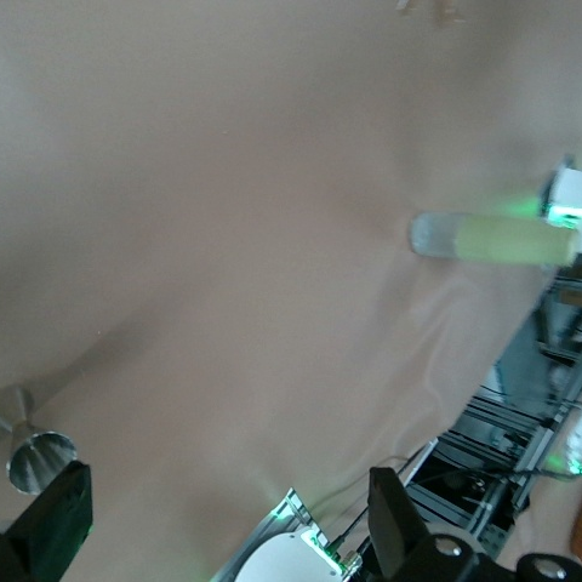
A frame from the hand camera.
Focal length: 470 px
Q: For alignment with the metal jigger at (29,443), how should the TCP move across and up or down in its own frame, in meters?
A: left by 0.161 meters, down by 0.062 meters
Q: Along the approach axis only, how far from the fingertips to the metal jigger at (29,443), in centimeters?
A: about 17.4 centimeters
